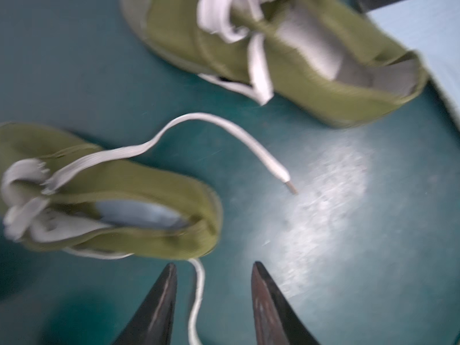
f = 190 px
From the end effector fingertips to the shoe at (195, 36) it is 6.3 inches.
